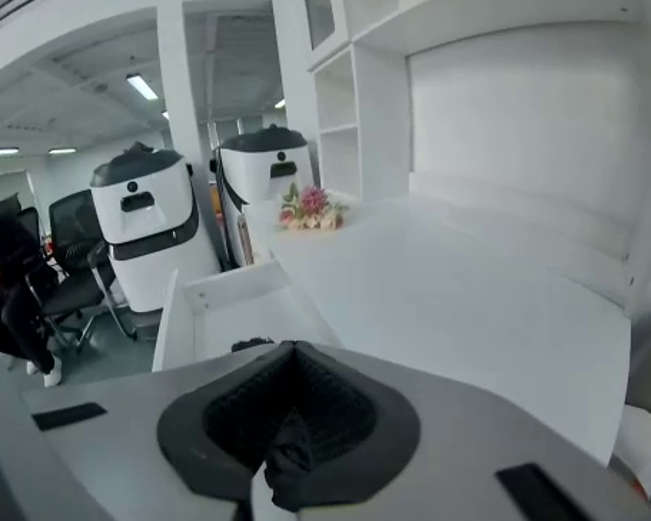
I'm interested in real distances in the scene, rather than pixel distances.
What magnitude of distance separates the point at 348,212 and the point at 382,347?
44.7 centimetres

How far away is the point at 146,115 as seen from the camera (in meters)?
3.25

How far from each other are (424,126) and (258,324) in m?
0.79

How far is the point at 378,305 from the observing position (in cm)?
28.6

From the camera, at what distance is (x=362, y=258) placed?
1.287 ft

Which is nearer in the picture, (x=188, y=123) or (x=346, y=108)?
(x=346, y=108)

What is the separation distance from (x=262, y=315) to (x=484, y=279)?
420 millimetres

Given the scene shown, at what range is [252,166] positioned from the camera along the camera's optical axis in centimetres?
103.0

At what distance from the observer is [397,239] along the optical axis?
0.45 metres

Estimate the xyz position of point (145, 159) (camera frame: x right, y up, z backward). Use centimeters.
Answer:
(-84.7, 46.8, -74.0)

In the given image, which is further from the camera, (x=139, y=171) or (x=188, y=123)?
(x=188, y=123)

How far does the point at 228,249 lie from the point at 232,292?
46.65 inches

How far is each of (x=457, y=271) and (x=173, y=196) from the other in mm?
1160

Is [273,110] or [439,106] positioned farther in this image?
[273,110]

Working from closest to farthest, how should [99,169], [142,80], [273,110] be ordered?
[99,169] → [142,80] → [273,110]

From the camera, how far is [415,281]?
326mm

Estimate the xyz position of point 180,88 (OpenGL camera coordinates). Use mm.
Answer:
(-1073, 1312, -1111)

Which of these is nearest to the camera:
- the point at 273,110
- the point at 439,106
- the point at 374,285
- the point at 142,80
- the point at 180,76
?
the point at 374,285

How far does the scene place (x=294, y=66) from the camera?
1192 millimetres

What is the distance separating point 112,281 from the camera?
0.97 meters

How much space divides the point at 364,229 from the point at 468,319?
11.99 inches

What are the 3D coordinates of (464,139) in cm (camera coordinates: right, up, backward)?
(42.9, 34.7, -54.6)

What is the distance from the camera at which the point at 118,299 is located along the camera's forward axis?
126.1cm
